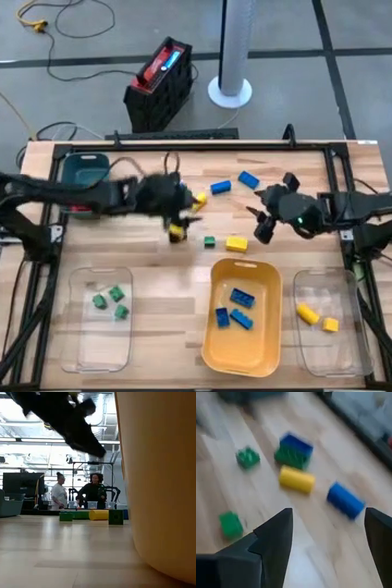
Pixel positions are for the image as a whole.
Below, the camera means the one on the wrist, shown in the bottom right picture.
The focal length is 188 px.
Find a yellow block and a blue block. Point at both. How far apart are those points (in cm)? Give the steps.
Yellow block: at (295, 479), depth ≈ 32.9 cm
Blue block: at (344, 500), depth ≈ 31.1 cm
Difference across the image ≈ 8.9 cm
Depth difference = 32.9 − 31.1 = 1.8 cm
Distance = √(difference across the image² + depth difference²) = √(8.9² + 1.8²) = 9.1 cm
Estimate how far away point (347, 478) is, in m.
0.38
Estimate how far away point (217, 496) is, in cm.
31.4
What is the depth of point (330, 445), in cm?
43.3
